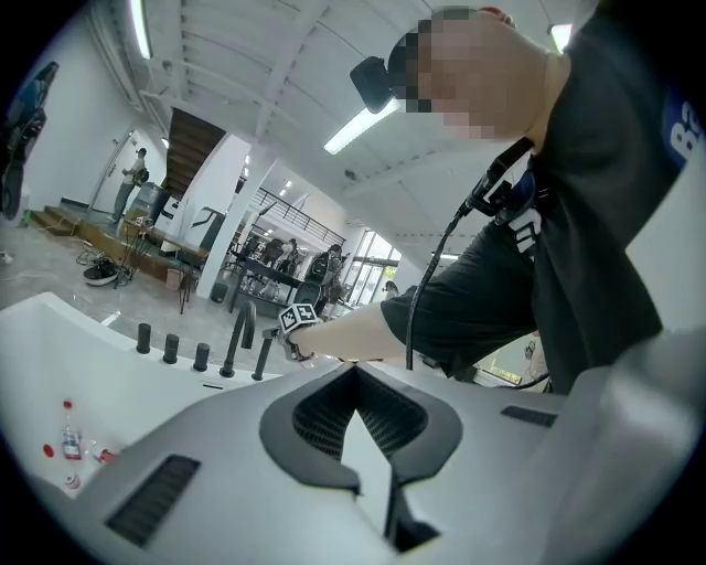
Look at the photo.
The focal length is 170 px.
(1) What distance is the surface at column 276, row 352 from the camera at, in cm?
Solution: 181.3 cm
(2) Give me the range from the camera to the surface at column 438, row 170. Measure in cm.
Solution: 185.7 cm
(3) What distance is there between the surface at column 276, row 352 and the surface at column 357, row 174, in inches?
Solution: 119.8 in
